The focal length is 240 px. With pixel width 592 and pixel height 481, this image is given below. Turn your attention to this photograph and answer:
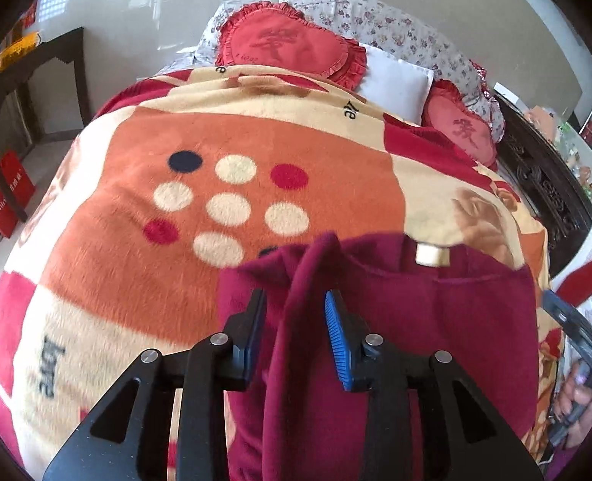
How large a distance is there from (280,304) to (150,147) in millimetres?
209

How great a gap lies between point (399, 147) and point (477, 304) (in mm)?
230

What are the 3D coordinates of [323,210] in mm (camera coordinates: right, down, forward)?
(25, -27, 212)

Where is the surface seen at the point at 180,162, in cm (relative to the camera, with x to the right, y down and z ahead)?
(-11.3, -7.6, 20.0)

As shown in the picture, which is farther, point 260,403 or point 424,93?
point 424,93

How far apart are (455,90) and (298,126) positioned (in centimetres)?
86.6

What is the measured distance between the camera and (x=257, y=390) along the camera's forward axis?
12.4cm

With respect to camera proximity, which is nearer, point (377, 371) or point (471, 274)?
point (377, 371)

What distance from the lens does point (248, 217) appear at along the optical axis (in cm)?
20.1

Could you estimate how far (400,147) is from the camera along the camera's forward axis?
0.291 m

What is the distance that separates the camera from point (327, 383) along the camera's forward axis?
0.120 meters

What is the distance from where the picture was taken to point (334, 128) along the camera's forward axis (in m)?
0.262

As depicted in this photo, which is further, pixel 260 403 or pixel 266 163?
pixel 266 163

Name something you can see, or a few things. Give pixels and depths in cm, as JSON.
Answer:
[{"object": "fleece blanket", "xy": [229, 144], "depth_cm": 21.7}, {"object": "heart pillows", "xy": [290, 45], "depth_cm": 46.9}, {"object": "maroon sweater", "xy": [431, 315], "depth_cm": 16.2}]

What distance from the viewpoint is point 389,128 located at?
1.001 feet

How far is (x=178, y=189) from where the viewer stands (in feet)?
0.635

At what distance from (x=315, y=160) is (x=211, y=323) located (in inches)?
6.99

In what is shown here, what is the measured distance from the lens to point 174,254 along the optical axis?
16.9 cm
